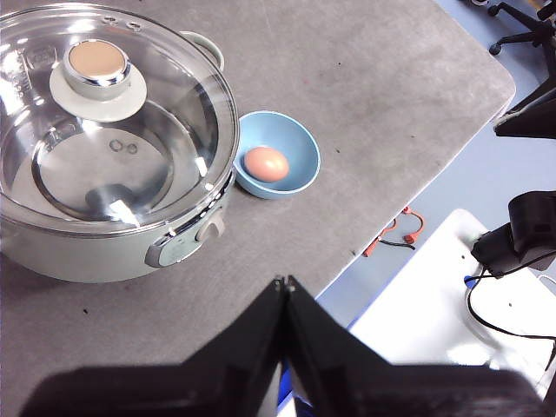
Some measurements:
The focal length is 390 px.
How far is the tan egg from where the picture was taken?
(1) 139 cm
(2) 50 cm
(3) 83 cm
2
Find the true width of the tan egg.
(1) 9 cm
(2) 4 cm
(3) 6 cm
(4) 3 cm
3
